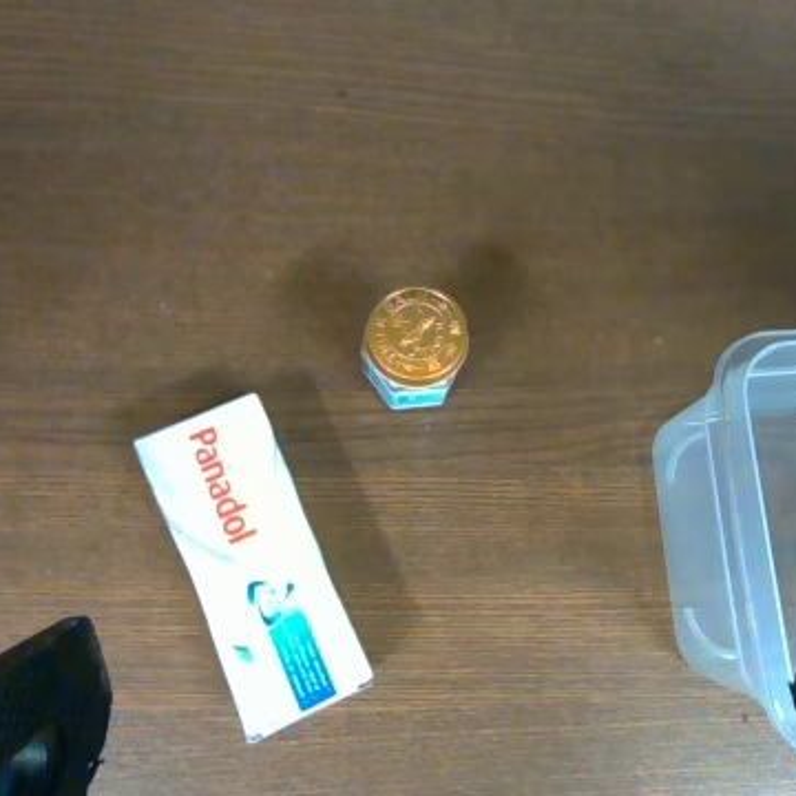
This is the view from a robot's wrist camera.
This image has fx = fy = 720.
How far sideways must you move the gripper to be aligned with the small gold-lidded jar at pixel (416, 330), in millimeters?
left 17mm
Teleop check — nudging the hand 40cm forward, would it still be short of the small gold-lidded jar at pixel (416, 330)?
nope
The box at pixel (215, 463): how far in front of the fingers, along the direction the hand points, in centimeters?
16.6cm
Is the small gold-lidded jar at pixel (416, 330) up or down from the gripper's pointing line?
down
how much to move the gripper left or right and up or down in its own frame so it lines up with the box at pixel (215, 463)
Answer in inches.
left 3.7in and down 2.8in
